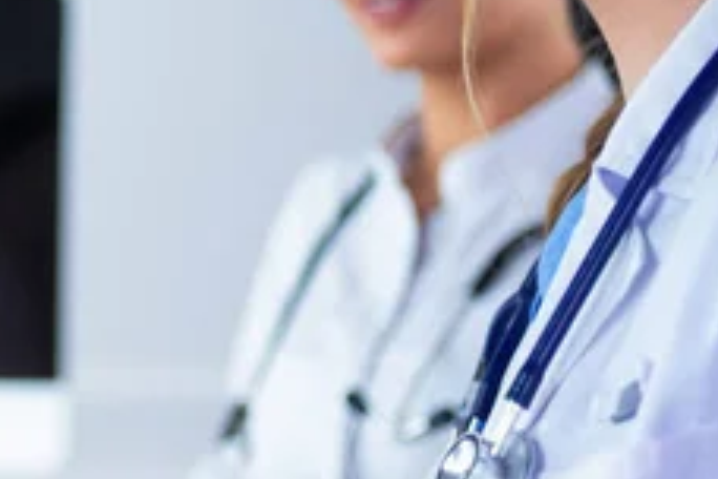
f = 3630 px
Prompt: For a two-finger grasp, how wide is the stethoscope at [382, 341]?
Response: 0.16m

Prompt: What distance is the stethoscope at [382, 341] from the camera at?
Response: 2.61m

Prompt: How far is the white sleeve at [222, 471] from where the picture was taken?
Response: 2.83m

